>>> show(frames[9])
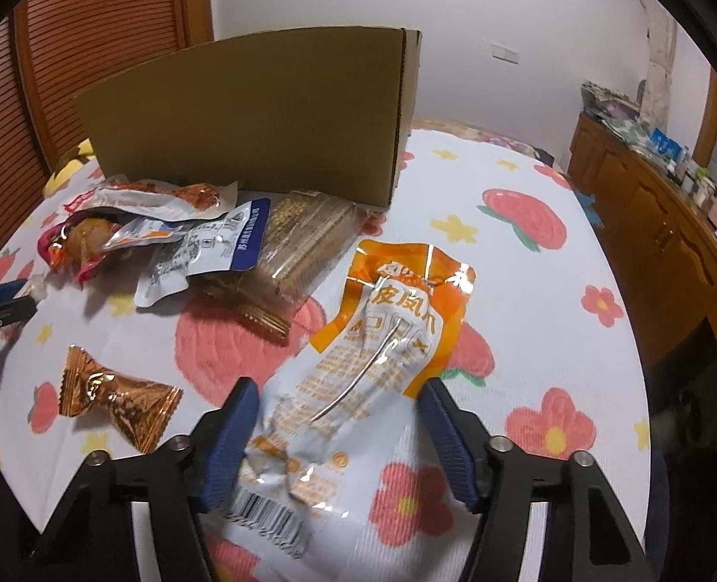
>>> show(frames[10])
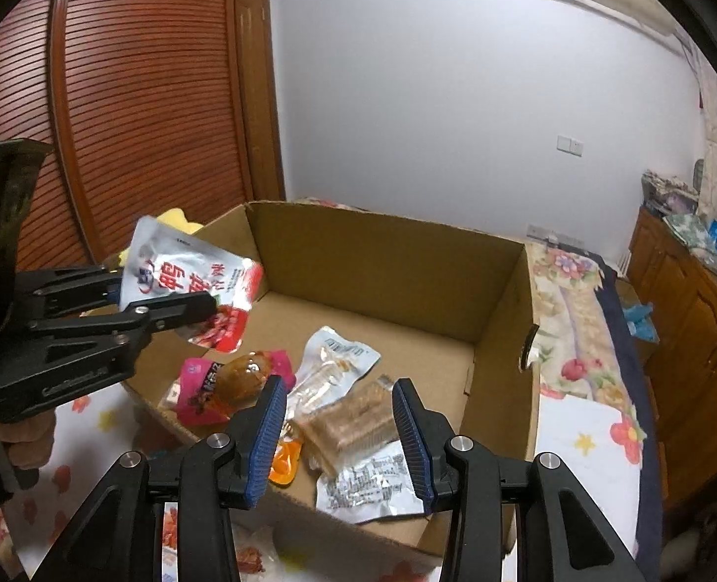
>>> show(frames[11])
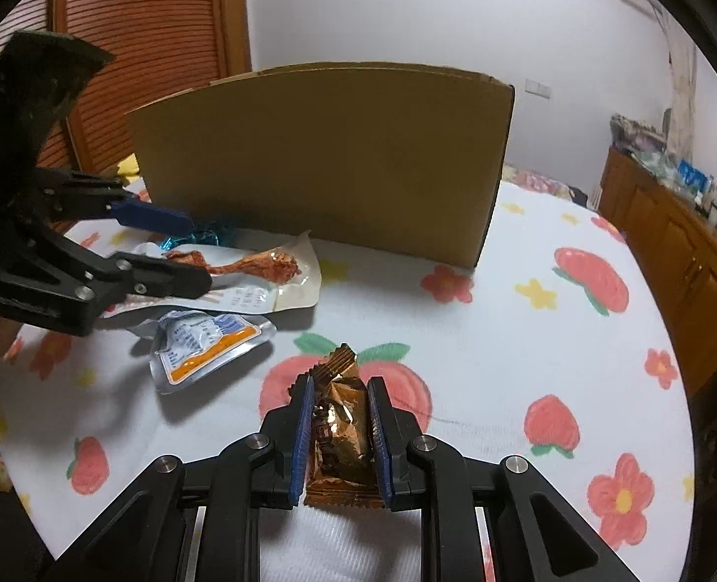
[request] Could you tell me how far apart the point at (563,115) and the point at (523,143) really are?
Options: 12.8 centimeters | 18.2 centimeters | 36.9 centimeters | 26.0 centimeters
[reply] 36.9 centimeters
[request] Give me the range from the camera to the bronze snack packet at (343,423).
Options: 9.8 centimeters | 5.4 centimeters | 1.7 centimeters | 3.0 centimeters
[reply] 9.8 centimeters
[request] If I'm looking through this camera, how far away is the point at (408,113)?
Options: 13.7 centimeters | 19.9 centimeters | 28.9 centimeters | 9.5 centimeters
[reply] 13.7 centimeters
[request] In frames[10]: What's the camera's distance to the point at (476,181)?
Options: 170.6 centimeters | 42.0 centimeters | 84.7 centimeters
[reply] 170.6 centimeters
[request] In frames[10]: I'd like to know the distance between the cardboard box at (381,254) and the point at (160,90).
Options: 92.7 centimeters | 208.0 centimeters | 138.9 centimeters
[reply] 92.7 centimeters
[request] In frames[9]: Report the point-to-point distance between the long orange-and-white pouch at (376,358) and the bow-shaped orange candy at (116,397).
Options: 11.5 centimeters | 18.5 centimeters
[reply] 11.5 centimeters
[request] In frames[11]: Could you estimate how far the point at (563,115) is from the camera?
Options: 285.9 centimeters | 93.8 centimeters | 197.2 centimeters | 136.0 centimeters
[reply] 136.0 centimeters
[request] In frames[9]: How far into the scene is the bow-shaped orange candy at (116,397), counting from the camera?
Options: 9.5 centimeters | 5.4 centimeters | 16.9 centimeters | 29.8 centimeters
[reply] 9.5 centimeters
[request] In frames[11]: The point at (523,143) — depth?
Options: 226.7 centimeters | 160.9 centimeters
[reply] 160.9 centimeters
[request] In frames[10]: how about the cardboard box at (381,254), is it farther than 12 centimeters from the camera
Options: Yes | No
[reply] Yes
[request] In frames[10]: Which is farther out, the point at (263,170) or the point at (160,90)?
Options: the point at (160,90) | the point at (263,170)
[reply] the point at (263,170)
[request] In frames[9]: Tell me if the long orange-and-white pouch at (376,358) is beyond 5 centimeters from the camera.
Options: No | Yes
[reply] Yes
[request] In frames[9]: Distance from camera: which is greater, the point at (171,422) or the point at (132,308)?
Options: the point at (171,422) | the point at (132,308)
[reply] the point at (132,308)
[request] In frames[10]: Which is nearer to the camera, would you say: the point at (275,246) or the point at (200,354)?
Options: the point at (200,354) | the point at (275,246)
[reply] the point at (200,354)
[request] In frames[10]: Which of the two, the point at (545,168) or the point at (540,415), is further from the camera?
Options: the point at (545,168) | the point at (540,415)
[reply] the point at (545,168)
